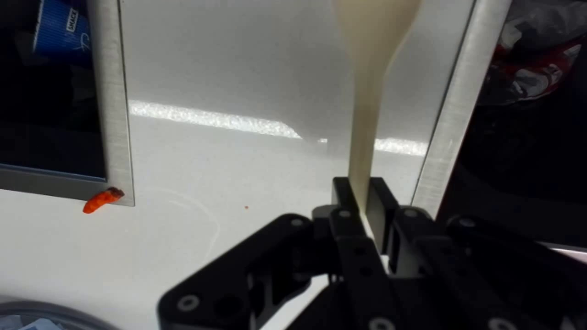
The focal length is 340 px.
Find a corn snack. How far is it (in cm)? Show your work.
Location: (102, 200)
Endpoints: (82, 209), (121, 190)
Size in the image = √((121 − 82)² + (209 − 190)²) = 43 px
Actual size ≈ 2.7 cm
Distance = focal length × actual size / size in the image = 340 × 2.7 / 43 = 21.3 cm
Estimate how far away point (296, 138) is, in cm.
20.0
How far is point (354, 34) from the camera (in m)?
0.17
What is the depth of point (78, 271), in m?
0.26
